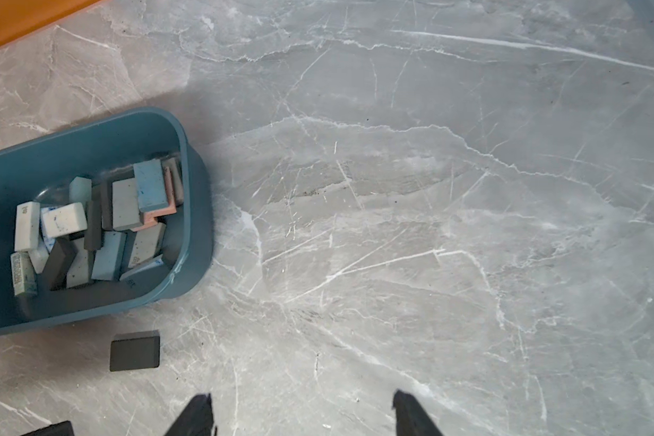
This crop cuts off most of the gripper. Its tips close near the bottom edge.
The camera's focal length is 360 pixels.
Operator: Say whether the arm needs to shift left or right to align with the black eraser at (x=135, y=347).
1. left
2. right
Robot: 1
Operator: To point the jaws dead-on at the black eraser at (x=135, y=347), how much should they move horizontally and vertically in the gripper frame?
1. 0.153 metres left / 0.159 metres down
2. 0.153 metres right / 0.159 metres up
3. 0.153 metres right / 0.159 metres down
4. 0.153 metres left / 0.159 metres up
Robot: 1
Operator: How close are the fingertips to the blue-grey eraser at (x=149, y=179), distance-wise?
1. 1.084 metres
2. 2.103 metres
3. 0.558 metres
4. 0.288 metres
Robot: 4
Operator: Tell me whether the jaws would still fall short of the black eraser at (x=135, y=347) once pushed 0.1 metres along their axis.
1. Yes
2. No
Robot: 1
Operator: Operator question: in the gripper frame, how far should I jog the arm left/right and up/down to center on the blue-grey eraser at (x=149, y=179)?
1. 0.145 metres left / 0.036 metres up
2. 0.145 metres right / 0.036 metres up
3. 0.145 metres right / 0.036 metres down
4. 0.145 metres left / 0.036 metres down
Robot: 4
